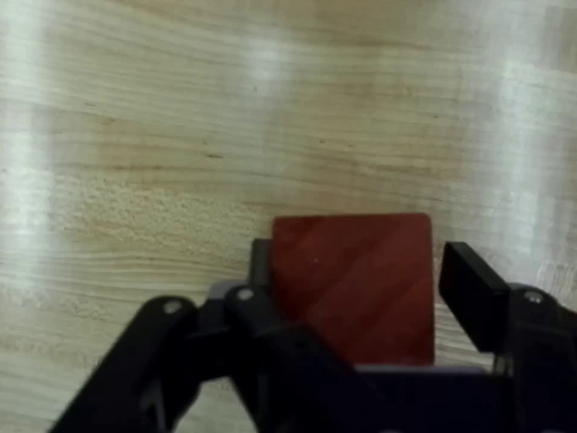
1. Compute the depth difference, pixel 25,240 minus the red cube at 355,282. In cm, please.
How much farther pixel 25,240 is than the red cube at 355,282 from the camera: 5.2 cm.
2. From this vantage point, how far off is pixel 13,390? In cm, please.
From where the picture was taken, pixel 13,390 is about 18.6 cm away.
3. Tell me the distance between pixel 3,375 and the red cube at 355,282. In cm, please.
Measured in 3D, the distance from pixel 3,375 to the red cube at 355,282 is 15.8 cm.
